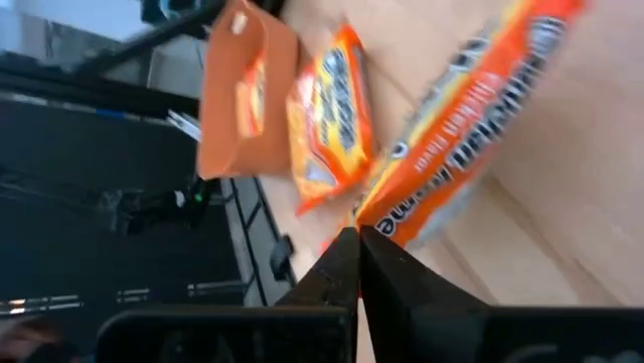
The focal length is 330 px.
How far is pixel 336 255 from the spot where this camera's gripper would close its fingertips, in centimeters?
2.9

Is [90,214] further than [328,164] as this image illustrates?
Yes

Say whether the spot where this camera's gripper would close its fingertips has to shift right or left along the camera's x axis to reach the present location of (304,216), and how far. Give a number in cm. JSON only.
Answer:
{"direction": "left", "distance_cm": 3.2}

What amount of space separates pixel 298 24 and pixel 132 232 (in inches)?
19.01

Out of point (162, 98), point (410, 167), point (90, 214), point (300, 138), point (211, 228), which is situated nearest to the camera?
point (410, 167)

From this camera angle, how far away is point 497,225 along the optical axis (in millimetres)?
190

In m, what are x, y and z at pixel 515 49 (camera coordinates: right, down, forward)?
(0.067, -0.046, 0.112)

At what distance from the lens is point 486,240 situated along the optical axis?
0.195 metres

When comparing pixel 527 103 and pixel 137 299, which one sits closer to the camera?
pixel 527 103

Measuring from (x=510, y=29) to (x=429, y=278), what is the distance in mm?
97

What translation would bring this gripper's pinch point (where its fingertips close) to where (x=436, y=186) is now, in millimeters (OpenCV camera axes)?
(29, -17, 5)

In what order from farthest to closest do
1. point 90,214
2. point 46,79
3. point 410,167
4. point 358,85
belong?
point 90,214
point 46,79
point 358,85
point 410,167

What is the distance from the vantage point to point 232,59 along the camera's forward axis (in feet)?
1.501

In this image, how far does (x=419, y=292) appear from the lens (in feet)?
0.205

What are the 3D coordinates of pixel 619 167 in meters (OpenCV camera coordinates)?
(0.135, -0.007, 0.147)

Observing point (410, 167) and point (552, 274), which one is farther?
point (552, 274)

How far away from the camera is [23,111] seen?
2.444 metres

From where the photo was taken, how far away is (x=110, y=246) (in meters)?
2.174

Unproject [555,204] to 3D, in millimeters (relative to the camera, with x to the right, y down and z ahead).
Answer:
(120, 11, 166)

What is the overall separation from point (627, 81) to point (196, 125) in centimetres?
48.4

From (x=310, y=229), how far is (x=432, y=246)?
0.509 ft

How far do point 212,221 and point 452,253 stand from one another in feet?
8.901

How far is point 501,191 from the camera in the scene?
7.43 inches

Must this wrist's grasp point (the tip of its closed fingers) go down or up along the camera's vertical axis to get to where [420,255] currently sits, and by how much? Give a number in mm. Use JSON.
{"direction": "down", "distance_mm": 33}

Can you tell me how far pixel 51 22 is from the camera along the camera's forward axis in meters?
3.754

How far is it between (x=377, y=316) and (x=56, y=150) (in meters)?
3.003

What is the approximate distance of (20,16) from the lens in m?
3.636
